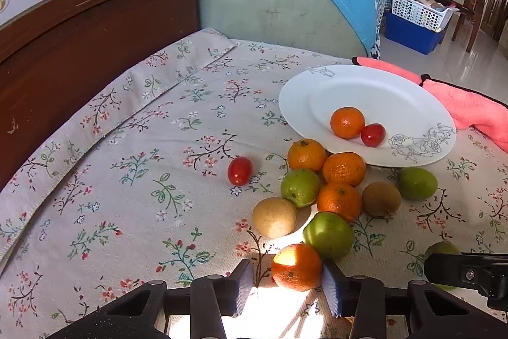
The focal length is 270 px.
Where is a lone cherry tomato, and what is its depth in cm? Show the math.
Position in the image: (239, 169)
Opposite edges: (233, 185), (247, 157)
Size in pixels = √((247 − 233)² + (185 − 157)²) = 31 px
True size ≈ 2.5 cm
Distance = focal length × true size / size in pixels = 270 × 2.5 / 31 = 21.8 cm
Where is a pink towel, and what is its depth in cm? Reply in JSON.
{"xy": [498, 121], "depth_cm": 27.2}
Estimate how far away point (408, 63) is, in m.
1.282
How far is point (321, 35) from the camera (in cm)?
39.6
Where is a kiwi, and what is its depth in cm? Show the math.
Position in the image: (381, 198)
Opposite edges: (381, 181), (381, 218)
Size in pixels = 218 − 181 = 37 px
True size ≈ 2.8 cm
Distance = focal length × true size / size in pixels = 270 × 2.8 / 37 = 20.4 cm
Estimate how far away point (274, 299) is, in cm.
16.2
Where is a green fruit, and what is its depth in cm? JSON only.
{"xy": [417, 182], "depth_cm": 20.4}
